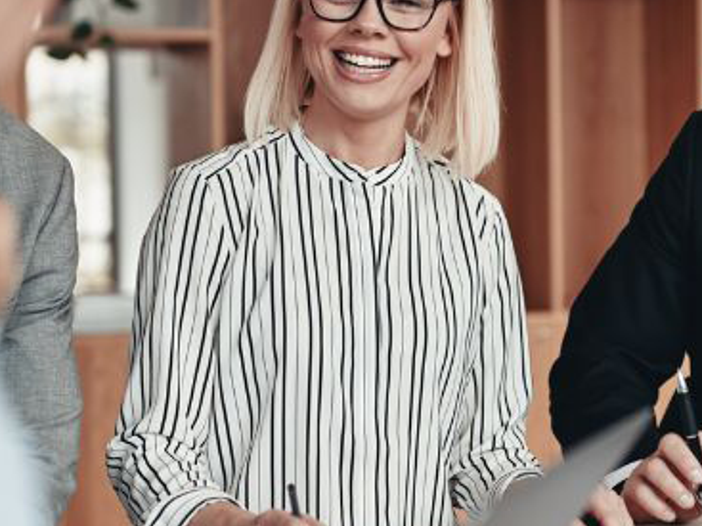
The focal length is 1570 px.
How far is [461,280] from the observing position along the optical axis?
2093mm

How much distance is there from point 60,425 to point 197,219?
1.00 ft

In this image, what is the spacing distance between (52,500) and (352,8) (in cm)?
73

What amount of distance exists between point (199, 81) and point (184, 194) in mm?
2698

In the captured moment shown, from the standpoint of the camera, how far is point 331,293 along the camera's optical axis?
2.05 meters

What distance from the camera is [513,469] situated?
202cm

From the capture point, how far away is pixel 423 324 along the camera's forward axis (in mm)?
2070

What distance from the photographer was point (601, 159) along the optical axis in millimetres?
5092

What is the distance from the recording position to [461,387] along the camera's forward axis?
2.11 m

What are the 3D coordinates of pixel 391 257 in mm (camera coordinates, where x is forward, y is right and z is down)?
(2078, 54, -8)

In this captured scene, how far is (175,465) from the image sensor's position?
1.82m

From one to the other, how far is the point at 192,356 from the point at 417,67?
19.4 inches

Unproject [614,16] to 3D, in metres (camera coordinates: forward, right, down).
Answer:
(5.08, 0.86, -0.81)

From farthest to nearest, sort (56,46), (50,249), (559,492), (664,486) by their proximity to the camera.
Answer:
1. (56,46)
2. (50,249)
3. (664,486)
4. (559,492)

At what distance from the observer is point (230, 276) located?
2006mm

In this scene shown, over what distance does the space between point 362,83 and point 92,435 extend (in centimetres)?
249

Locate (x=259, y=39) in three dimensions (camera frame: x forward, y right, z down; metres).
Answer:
(4.75, -0.27, -0.67)

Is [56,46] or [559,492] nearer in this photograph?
[559,492]

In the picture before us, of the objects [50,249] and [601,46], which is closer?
[50,249]

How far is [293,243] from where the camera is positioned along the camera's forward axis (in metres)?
2.05

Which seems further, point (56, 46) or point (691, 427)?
point (56, 46)

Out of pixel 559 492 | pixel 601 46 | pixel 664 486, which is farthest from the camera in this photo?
pixel 601 46

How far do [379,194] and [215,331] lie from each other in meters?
0.30
